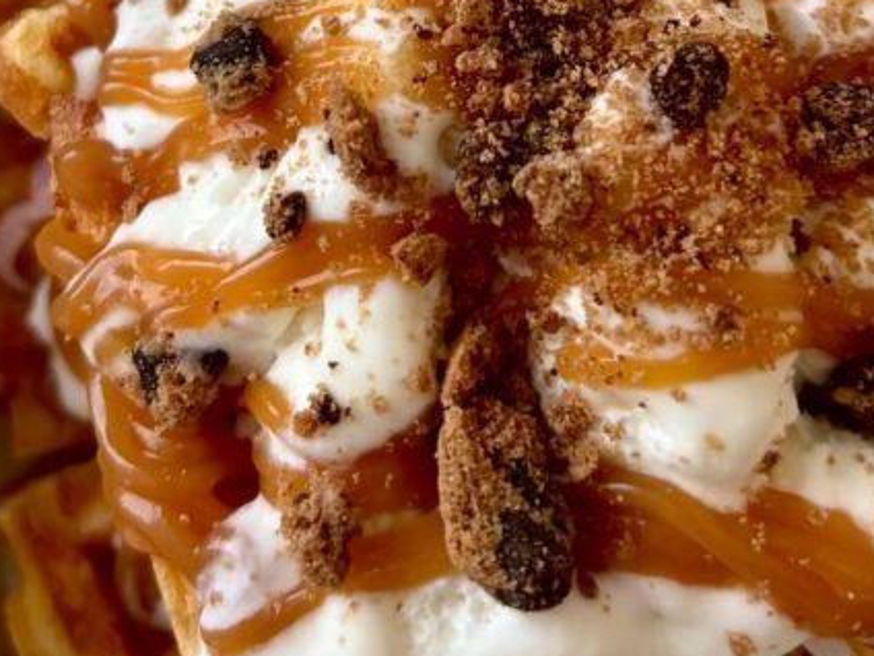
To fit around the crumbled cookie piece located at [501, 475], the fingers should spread 1.3 centimeters.
